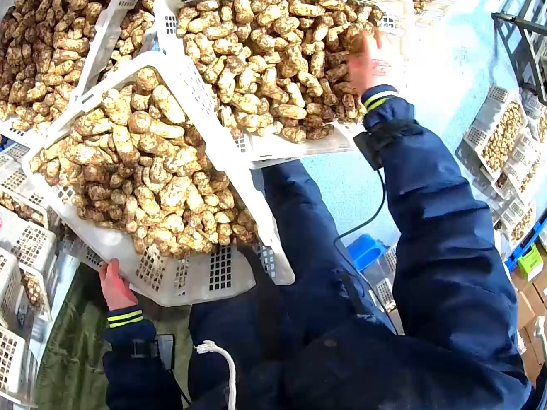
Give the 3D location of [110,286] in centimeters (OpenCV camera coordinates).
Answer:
(-29.7, 14.9, 38.3)

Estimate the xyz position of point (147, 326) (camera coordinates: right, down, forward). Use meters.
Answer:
(-0.219, 0.213, 0.370)

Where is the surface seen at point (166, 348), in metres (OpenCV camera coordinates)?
(-0.183, 0.250, 0.363)

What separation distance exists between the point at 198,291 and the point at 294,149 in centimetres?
38.1

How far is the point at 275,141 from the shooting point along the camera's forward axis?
51.6cm

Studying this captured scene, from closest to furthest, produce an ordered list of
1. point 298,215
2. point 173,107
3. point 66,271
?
point 173,107 → point 298,215 → point 66,271

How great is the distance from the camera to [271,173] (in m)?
0.877

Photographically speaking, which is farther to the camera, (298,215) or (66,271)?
(66,271)

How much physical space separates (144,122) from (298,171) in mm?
622

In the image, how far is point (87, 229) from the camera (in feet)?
1.322

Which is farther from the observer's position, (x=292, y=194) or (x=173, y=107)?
(x=292, y=194)

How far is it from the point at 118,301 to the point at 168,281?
0.697 feet

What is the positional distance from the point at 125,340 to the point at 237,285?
0.268 m

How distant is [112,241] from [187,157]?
0.981 feet

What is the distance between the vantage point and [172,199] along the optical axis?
1.184ft

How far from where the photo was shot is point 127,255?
19.00 inches

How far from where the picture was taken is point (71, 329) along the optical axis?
82.8cm

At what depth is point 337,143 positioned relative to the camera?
514 mm

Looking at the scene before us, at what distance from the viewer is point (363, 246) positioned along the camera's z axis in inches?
57.07

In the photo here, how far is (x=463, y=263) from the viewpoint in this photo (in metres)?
0.214

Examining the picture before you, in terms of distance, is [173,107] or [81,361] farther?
[81,361]

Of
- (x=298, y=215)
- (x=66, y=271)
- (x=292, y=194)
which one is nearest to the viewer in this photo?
(x=298, y=215)

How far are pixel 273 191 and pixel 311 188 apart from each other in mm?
118
